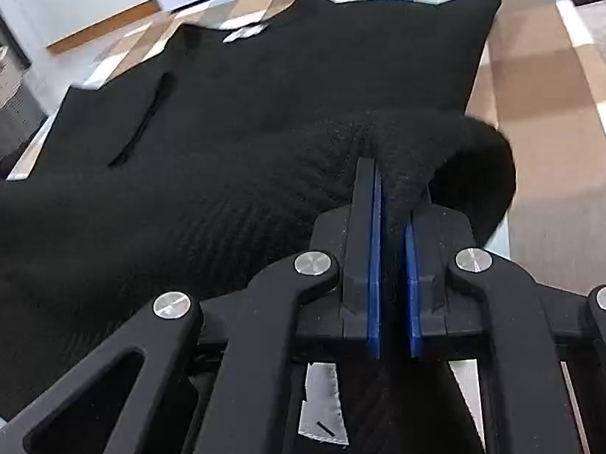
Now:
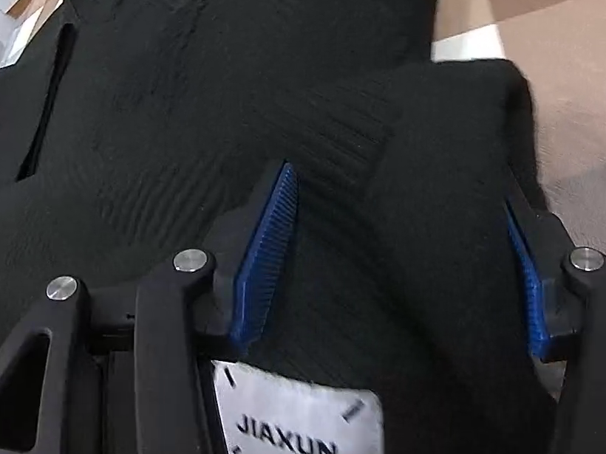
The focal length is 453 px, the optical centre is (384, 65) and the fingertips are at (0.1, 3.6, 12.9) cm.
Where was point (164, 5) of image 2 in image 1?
[262, 80]
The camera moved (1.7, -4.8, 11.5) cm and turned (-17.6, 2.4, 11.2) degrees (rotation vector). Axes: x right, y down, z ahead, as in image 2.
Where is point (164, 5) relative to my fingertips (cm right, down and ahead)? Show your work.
Same point in image 1: (262, 80)
Lens distortion: too large to triangulate
Estimated depth ≈ 27.1 cm
Right of the camera ≈ -14.5 cm
Down from the camera ≈ -3.9 cm
From the fingertips = (right, down, depth) - fingertips = (-14.5, -3.9, 27.1) - (0.1, 3.6, 12.9) = (-14.6, -7.5, 14.2) cm
Between the fingers? no
